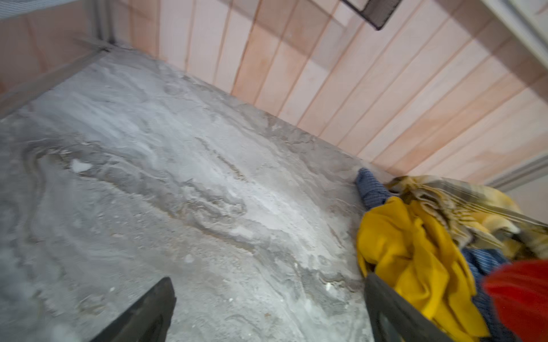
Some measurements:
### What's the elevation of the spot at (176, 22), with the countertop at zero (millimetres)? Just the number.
74

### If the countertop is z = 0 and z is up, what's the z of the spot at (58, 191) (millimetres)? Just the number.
0

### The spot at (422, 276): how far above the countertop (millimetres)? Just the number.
107

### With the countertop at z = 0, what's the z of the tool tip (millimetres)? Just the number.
175

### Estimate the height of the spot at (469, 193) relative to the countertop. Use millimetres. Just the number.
141

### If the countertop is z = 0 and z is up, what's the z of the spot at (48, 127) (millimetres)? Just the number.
0

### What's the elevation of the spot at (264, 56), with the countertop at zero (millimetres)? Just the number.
100

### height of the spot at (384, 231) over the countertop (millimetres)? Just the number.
74

